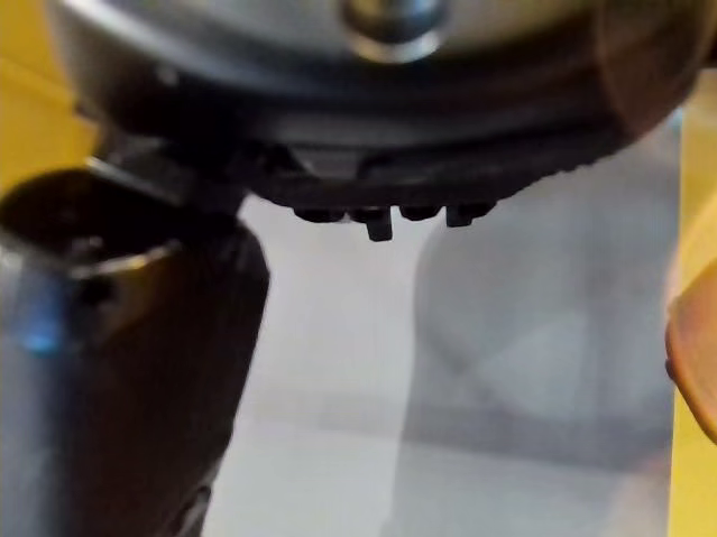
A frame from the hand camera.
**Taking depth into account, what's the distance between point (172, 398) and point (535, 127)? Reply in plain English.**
The vector from point (172, 398) to point (535, 127) has a length of 0.059 meters.

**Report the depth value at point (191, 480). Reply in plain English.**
The range from the camera to point (191, 480) is 0.062 meters.

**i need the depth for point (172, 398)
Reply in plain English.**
The distance from the camera to point (172, 398) is 0.044 meters.

